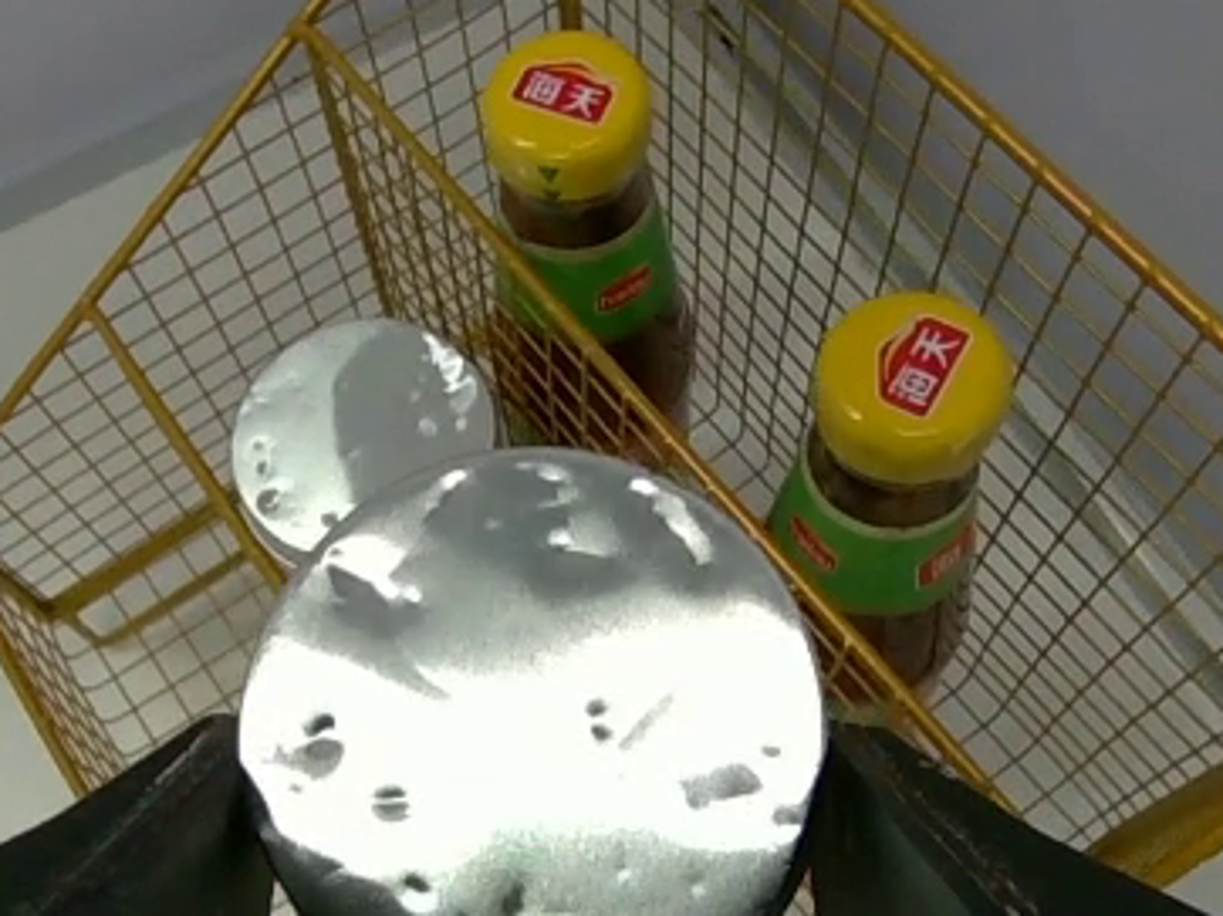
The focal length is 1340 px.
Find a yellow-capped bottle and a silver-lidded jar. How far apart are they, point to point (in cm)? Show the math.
Yellow-capped bottle: at (913, 376), depth ≈ 22.4 cm
Silver-lidded jar: at (532, 704), depth ≈ 12.6 cm
Difference in the image plane ≈ 7.8 cm
Depth difference = 22.4 - 12.6 = 9.8 cm
Straight-line distance = √(difference in the image plane² + depth difference²) = √(7.8² + 9.8²) = 12.5 cm
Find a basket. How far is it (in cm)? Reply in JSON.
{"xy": [1221, 603], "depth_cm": 45.6}
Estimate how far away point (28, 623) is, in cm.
42.2
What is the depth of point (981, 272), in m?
0.527
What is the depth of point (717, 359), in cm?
48.8
